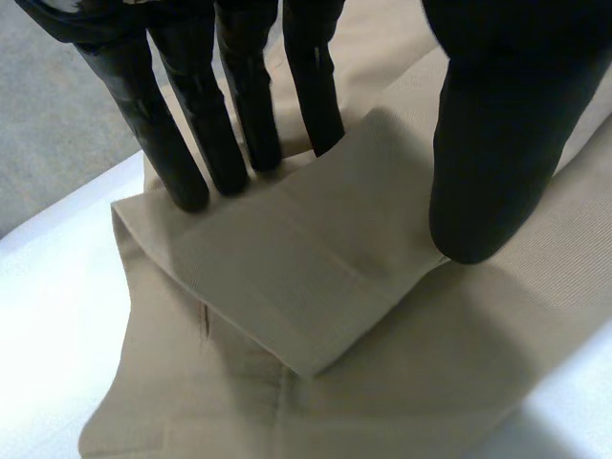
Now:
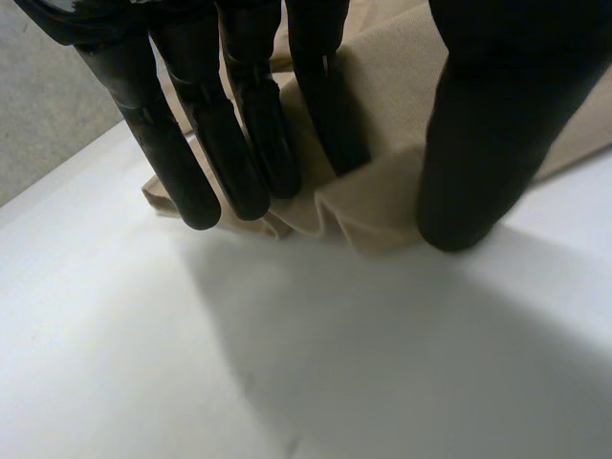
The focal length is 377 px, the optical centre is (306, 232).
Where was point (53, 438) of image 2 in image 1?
[88, 391]
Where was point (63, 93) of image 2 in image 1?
[118, 110]
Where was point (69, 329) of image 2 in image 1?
[104, 319]
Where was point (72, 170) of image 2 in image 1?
[118, 178]
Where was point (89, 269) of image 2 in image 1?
[122, 274]
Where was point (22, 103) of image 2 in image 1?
[84, 117]
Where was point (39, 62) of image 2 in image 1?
[101, 84]
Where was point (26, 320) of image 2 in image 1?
[74, 307]
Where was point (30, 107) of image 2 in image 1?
[90, 120]
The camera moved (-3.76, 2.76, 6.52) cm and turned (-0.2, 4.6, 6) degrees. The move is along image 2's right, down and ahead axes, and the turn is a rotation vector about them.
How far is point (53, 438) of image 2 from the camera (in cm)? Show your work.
Same point in image 1: (88, 391)
Lens distortion: small
Without the rotation = (88, 391) rotated by (0.2, -4.6, -6) degrees = (65, 422)
Shift in y = 422 - 438 = -16 px
Pixels from centre = 422 - 232 = 190 px
Depth = (focal length * move down - pixels from centre * move ahead) / shift = (377 * 2.76 - 190 * 6.52) / (-16) = (1040.52 - 1238.8) / (-16) = -198.28 / (-16) = 12.4 cm
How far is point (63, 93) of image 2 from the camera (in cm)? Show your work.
Same point in image 1: (118, 110)
Lens distortion: small
Without the rotation = (118, 110) rotated by (0.2, -4.6, -6) degrees = (66, 126)
Shift in y = 126 - 93 = 33 px
Pixels from centre = 126 - 232 = -106 px
Depth = (focal length * move down - pixels from centre * move ahead) / shift = (377 * 2.76 - (-106) * 6.52) / 33 = (1040.52 - (-691.12)) / 33 = 1731.64 / 33 = 52.5 cm
